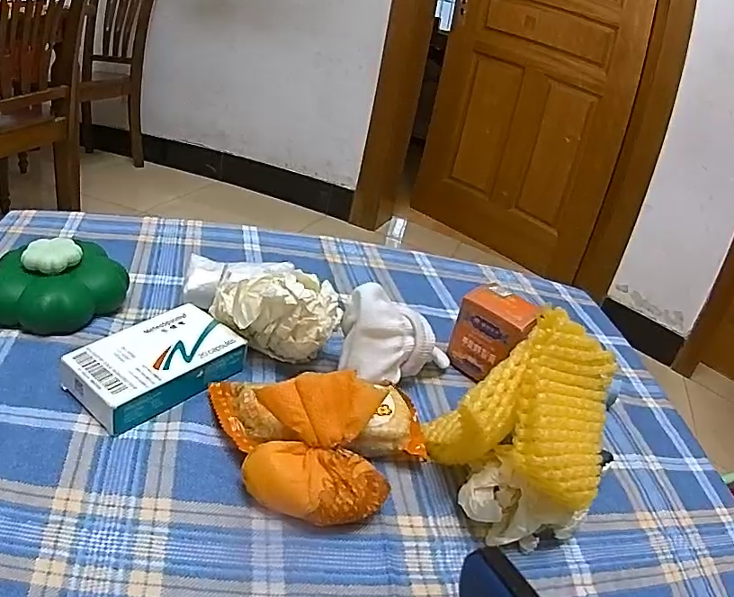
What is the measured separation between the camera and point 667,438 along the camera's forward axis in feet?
1.18

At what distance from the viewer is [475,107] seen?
7.062ft

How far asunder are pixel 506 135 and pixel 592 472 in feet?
6.81

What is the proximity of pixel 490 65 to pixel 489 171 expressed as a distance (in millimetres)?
436

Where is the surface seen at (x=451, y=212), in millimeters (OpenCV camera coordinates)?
(364, -364, 2329)

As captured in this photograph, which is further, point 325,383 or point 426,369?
point 426,369

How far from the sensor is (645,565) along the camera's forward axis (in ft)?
0.81

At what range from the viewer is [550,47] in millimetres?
1895

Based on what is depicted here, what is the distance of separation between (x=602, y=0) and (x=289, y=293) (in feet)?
6.69

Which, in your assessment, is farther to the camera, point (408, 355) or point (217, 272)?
point (217, 272)

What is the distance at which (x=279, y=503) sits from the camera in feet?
0.71

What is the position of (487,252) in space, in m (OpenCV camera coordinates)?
(0.495, -0.193, 2.220)

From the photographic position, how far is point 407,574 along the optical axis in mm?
213

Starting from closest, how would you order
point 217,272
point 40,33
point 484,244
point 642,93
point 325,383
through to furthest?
point 325,383 < point 217,272 < point 40,33 < point 642,93 < point 484,244

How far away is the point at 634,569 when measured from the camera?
0.24 meters

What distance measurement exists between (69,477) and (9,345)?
112mm

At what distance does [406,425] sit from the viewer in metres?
0.27

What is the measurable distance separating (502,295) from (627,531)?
0.17 m

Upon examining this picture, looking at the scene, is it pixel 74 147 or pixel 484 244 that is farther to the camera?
pixel 484 244

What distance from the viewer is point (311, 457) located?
22.7cm

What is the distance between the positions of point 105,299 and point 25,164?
218.6 cm

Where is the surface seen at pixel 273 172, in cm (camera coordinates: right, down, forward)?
(-35.2, -50.7, 215.8)

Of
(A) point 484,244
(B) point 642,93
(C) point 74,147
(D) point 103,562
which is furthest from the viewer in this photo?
(A) point 484,244
